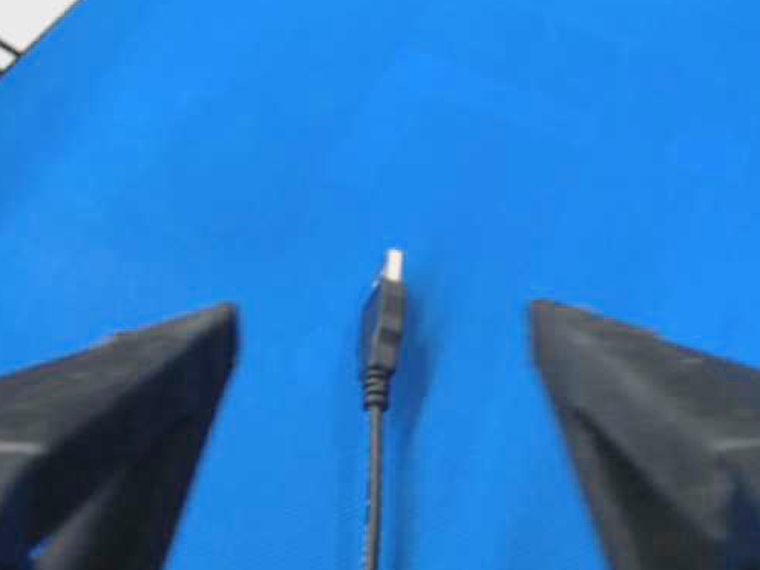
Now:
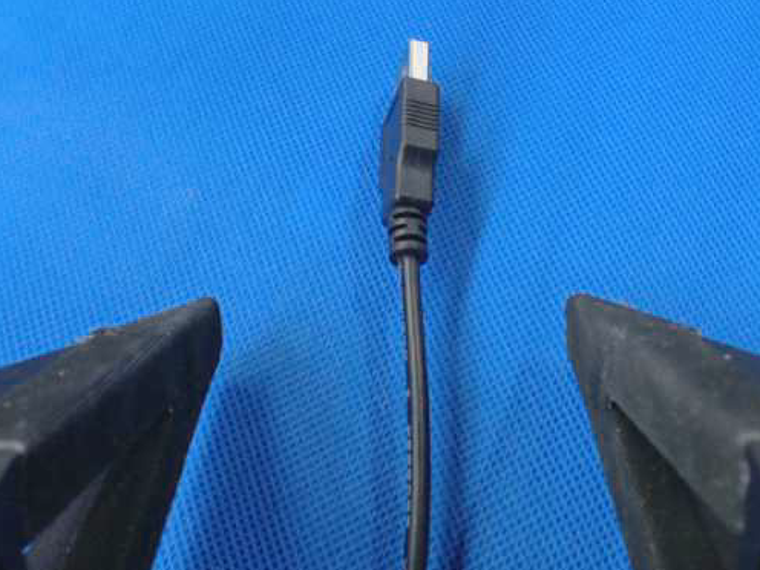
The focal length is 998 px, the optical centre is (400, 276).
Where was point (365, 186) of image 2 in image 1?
[350, 353]
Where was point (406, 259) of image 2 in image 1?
[374, 408]
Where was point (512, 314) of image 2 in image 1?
[446, 457]
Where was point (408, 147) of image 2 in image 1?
[382, 328]
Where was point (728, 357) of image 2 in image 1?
on the gripper
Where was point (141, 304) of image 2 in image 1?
hidden
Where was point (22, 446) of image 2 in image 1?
on the gripper
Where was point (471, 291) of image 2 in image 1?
[418, 438]
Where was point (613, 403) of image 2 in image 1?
on the gripper
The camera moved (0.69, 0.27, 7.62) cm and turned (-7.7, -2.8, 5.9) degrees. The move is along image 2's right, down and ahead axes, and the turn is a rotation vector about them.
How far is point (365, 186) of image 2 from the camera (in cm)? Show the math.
Match in image 1: (350, 353)
Lens distortion: small
With the camera's turn undone = (350, 353) rotated by (7.7, 2.8, -5.9) degrees = (400, 221)
Parallax in x = 400 - 365 = 35 px
Pixels from centre = 400 - 400 = 0 px
Depth = (focal length · move right - pixels from centre · move ahead) / parallax = (998 · 0.69 - 0 · 7.62) / 35 = (688.62 - 0) / 35 = 688.62 / 35 = 19.7 cm
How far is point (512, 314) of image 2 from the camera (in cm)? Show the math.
Match in image 1: (446, 457)
Lens distortion: small
With the camera's turn undone = (446, 457) rotated by (7.7, 2.8, -5.9) degrees = (505, 314)
Parallax in x = 505 - 512 = -7 px, too small to triangulate
Estimated depth ≈ 18.0 cm
